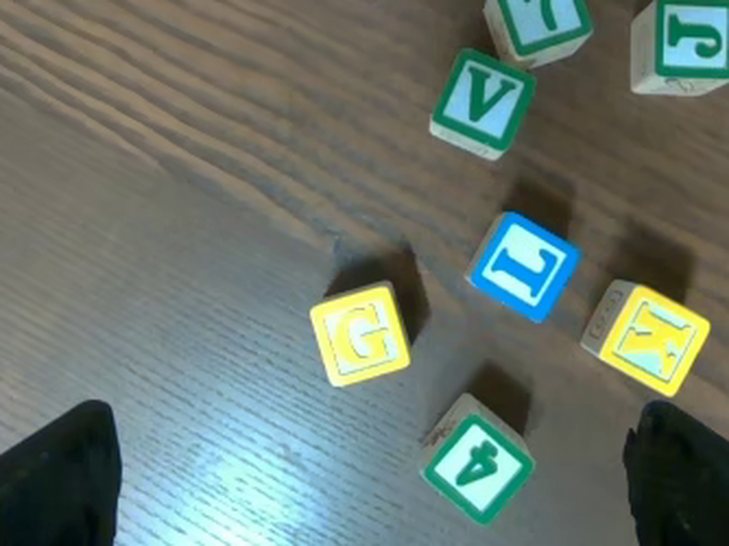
Input: To drag the cube at (533, 7) away from the centre of the photo, which way should it be pulled, left or right?
Output: right
Input: If a detector's box for the cube at (533, 7) landed squarely on the yellow block at (359, 333), is the box displaced to the right or left of where it belongs?
Output: left
